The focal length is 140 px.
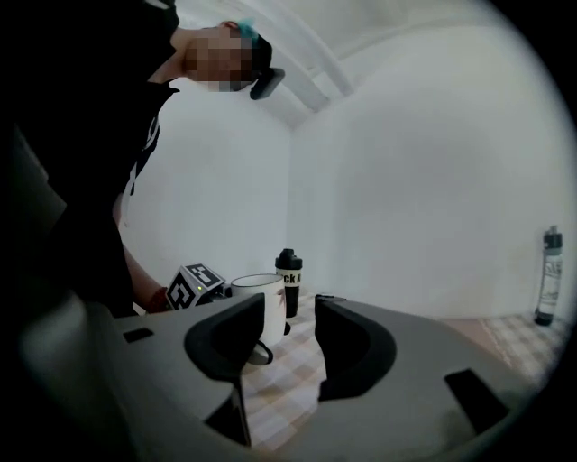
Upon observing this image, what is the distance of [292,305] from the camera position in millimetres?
390

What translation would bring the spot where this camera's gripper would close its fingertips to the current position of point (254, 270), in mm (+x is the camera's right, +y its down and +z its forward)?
(-167, 156, 550)

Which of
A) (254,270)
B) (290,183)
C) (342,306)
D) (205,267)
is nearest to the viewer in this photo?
(342,306)

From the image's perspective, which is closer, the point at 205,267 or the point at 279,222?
the point at 205,267

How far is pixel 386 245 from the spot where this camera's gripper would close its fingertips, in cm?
47.9

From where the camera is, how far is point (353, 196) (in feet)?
1.774

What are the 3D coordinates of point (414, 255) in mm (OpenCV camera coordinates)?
(414, 90, 353)

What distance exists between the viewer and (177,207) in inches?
17.58

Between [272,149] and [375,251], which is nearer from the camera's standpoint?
[375,251]

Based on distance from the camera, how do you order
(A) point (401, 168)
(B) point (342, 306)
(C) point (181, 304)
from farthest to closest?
(A) point (401, 168), (C) point (181, 304), (B) point (342, 306)

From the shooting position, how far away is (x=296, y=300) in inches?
15.63

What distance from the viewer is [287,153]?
86.2 centimetres

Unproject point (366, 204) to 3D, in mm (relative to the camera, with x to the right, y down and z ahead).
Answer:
(309, -98, 498)

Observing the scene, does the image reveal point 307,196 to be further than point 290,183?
No

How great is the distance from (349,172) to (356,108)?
1.327 ft

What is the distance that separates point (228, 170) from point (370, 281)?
77.9cm

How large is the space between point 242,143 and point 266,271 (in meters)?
0.710

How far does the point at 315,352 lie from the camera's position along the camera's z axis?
0.231 meters

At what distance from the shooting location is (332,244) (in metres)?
0.588

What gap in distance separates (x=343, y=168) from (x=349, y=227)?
0.935 feet

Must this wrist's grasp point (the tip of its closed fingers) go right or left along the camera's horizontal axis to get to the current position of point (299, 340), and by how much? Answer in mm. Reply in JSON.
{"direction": "right", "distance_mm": 32}

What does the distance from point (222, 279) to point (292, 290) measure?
22.8 cm

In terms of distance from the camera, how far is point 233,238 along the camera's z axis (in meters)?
0.598

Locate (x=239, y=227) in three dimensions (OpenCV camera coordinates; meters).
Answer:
(-0.237, -0.004, 0.622)

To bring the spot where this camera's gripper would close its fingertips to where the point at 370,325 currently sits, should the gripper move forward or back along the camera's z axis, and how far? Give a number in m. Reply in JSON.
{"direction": "back", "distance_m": 0.053}

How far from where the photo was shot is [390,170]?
0.433m

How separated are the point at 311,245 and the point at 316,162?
1.499 ft
